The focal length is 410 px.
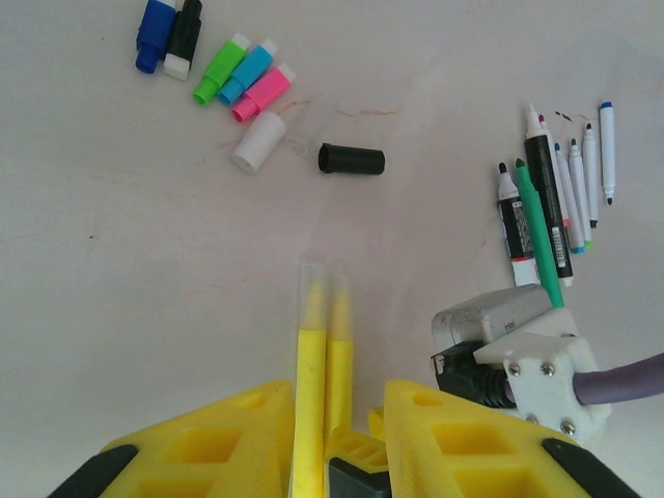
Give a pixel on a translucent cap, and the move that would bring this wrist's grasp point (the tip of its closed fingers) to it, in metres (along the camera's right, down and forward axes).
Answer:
[312,282], offset (-0.013, -0.016, 0.135)

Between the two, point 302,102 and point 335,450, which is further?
point 302,102

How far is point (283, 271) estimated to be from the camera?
223 mm

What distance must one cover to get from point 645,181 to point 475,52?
0.214 metres

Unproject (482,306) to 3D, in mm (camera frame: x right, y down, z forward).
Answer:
(49, 19, 132)

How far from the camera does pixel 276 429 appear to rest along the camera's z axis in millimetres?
71

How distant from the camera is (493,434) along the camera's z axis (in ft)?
0.222

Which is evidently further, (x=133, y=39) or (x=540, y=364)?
(x=133, y=39)

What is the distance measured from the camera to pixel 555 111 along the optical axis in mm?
327

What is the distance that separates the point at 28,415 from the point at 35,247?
0.072m

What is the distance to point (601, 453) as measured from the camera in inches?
12.44

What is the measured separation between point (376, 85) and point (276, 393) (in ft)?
0.733

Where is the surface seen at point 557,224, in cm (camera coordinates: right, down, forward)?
(16.6, -1.7, 29.8)

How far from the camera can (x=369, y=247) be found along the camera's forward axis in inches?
9.69

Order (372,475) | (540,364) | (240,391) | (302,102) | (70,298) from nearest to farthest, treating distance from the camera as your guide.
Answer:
(540,364) < (372,475) < (70,298) < (240,391) < (302,102)

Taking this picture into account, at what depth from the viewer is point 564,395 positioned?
10.9 cm

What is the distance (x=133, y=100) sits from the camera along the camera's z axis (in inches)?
7.81

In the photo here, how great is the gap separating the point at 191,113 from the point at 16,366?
140 millimetres
